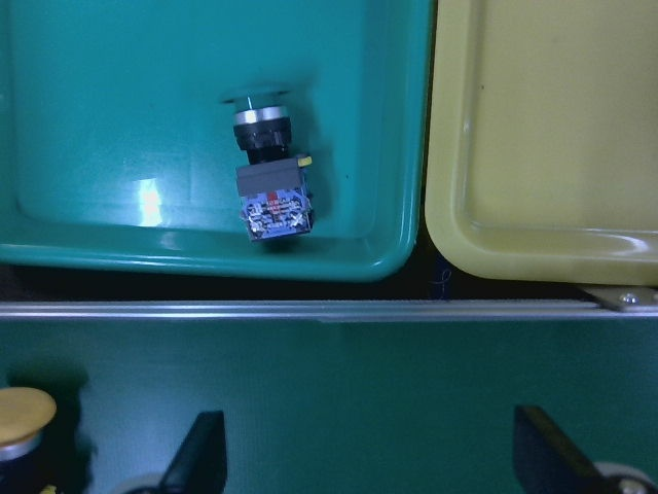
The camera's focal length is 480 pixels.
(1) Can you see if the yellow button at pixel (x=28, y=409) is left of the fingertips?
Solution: yes
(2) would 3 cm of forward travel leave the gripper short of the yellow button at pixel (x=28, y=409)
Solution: yes
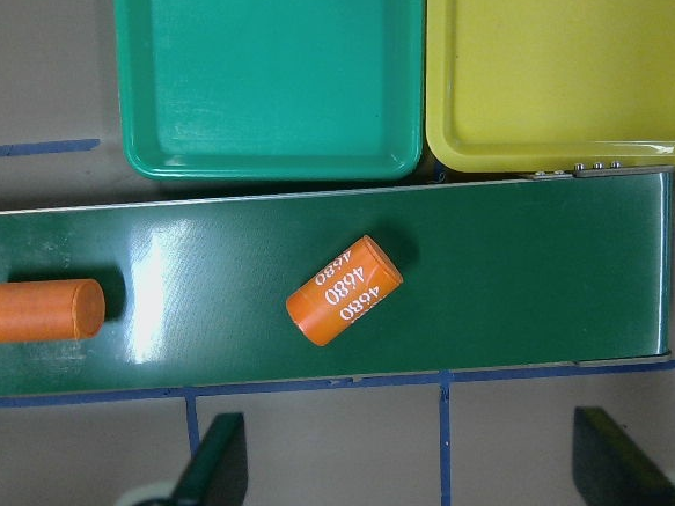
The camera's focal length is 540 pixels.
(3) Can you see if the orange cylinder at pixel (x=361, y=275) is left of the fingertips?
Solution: yes
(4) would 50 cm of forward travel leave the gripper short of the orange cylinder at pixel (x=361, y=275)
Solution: no
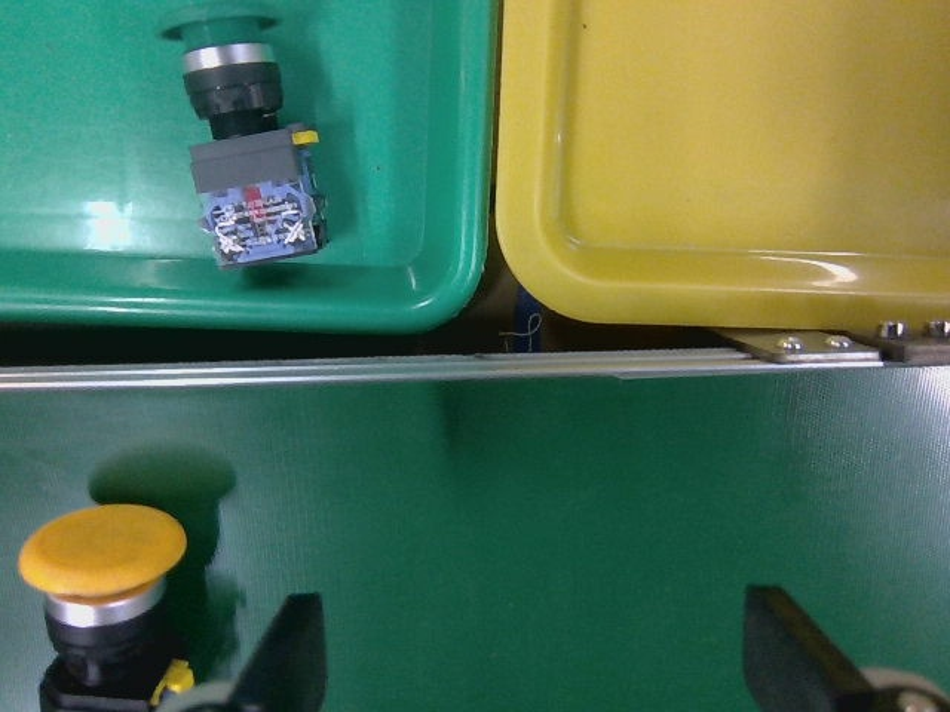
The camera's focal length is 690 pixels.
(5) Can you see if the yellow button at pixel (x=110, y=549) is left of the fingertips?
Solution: yes
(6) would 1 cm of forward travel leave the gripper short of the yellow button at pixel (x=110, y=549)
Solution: yes
